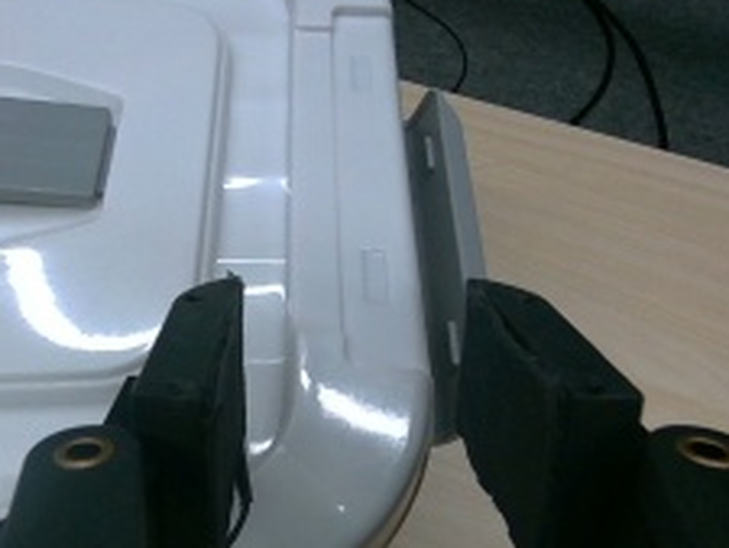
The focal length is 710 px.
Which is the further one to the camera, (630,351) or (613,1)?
(613,1)

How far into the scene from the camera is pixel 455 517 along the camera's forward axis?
0.776 feet

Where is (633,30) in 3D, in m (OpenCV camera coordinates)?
(0.507, -0.462, 1.403)

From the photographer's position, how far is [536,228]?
0.307m

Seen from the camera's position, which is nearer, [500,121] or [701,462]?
[701,462]

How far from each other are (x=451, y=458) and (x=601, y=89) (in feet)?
3.909

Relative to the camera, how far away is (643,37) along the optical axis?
1397mm

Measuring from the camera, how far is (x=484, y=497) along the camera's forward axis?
0.791 feet

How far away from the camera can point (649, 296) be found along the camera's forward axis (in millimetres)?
293

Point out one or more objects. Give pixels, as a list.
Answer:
- grey side latch [435, 225]

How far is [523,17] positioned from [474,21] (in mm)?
95

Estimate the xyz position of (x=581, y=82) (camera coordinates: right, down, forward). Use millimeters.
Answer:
(384, -342, 1311)

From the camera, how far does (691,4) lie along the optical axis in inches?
57.56

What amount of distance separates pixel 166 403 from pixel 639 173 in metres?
0.302

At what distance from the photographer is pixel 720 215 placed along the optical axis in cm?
32.0

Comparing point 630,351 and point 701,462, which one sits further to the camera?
point 630,351

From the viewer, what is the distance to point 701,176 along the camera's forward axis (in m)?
0.332

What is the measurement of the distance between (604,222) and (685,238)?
0.034m
